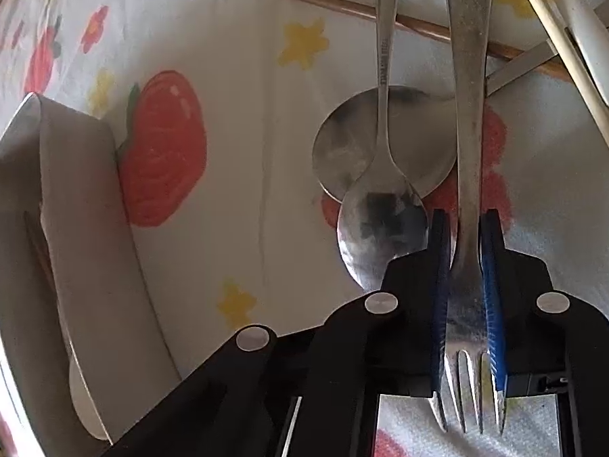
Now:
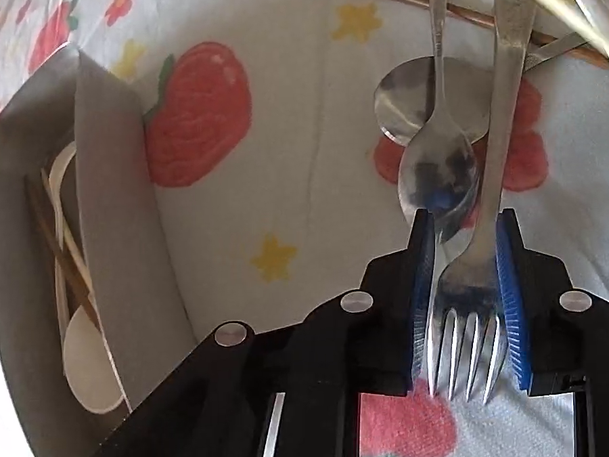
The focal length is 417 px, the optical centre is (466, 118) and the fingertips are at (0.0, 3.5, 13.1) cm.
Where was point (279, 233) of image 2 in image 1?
[238, 280]
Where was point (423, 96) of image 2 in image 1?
[370, 131]
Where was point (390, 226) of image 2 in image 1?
[338, 278]
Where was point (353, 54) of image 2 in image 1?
[299, 82]
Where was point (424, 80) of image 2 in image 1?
[367, 115]
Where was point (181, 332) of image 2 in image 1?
[164, 368]
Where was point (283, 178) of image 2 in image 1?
[237, 223]
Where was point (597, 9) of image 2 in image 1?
[575, 5]
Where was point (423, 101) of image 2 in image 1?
[369, 137]
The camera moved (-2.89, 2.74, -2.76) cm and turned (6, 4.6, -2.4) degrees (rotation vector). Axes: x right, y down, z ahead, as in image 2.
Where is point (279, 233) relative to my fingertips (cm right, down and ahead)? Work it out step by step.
Same point in image 1: (238, 280)
Lens distortion: too large to triangulate
Depth ≈ 15.1 cm
Right of the camera ≈ -7.5 cm
Down from the camera ≈ 4.6 cm
From the fingertips = (right, down, depth) - fingertips = (-7.5, 4.6, 15.1) - (0.0, 3.5, 13.1) = (-7.5, 1.1, 2.0) cm
Would closing now pinch that exact spot? no
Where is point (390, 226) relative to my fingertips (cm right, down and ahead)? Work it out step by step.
Same point in image 1: (338, 278)
Lens distortion: too large to triangulate
Depth ≈ 15.1 cm
Right of the camera ≈ -2.9 cm
Down from the camera ≈ 4.0 cm
From the fingertips = (right, down, depth) - fingertips = (-2.9, 4.0, 15.1) - (0.0, 3.5, 13.1) = (-2.9, 0.5, 2.0) cm
Would closing now pinch that exact spot? no
